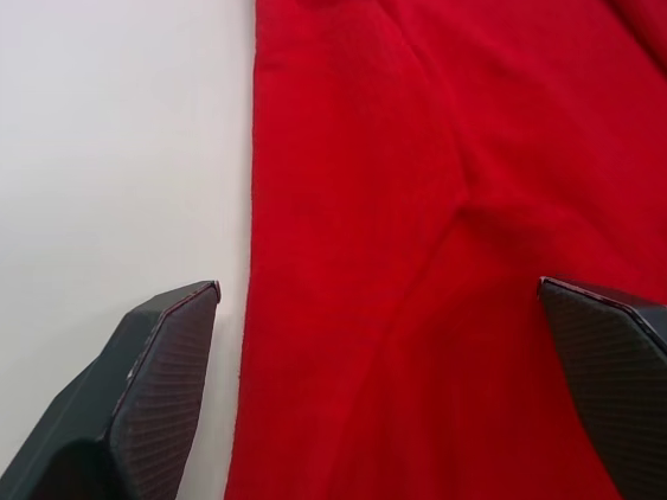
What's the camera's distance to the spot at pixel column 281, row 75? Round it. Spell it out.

thirteen centimetres

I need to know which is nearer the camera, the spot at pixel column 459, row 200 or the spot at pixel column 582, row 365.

the spot at pixel column 582, row 365

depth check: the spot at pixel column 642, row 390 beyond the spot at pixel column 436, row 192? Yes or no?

no

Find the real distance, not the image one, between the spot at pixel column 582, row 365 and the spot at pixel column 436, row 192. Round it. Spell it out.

five centimetres

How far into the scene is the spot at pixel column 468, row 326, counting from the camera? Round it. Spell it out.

ten centimetres

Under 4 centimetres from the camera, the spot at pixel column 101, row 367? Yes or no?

no

